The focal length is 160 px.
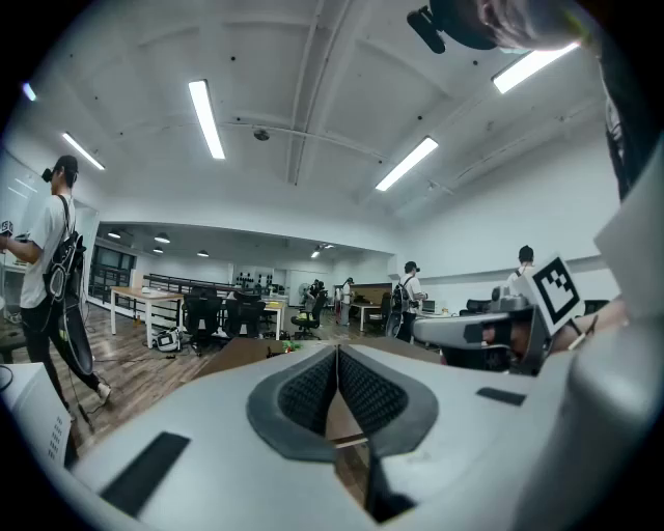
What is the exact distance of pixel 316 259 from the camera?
5269 mm

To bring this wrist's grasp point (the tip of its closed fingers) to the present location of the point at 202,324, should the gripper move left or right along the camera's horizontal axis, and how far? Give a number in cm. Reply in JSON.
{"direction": "left", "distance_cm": 159.5}

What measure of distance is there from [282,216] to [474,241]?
3.559m

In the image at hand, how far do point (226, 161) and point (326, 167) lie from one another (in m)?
2.074

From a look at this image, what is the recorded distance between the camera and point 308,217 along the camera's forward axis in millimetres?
2958

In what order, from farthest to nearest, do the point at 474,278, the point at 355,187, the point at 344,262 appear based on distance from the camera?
the point at 344,262 > the point at 355,187 > the point at 474,278

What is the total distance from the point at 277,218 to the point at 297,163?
113.8 cm

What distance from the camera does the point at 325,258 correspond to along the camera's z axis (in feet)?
17.659

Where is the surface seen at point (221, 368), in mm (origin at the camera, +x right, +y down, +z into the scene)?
(-412, 375, 438)

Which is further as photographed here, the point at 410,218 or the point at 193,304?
the point at 410,218

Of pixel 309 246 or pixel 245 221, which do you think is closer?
pixel 245 221

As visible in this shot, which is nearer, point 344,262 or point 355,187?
point 355,187

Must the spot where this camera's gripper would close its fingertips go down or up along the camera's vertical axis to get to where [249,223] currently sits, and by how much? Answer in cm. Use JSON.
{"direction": "up", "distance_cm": 82.1}

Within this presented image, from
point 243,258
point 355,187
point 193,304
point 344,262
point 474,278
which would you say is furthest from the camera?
point 344,262

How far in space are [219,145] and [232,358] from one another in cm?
290.3

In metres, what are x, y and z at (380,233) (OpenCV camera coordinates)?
(1.065, -0.754, 3.507)

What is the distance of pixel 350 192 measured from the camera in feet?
11.125

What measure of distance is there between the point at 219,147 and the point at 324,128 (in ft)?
5.497

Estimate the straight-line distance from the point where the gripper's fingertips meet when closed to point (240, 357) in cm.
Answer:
69.8

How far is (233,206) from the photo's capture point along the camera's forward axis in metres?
2.486

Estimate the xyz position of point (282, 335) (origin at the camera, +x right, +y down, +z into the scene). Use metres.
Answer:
(-0.923, 1.244, 2.597)

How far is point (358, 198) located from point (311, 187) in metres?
1.097

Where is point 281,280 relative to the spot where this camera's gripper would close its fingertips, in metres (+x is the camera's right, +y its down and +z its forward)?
(-1.669, 0.399, 4.677)

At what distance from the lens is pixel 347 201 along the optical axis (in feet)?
10.878

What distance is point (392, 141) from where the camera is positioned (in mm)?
2008

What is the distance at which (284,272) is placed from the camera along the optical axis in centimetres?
487.0

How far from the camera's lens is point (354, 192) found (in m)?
3.415
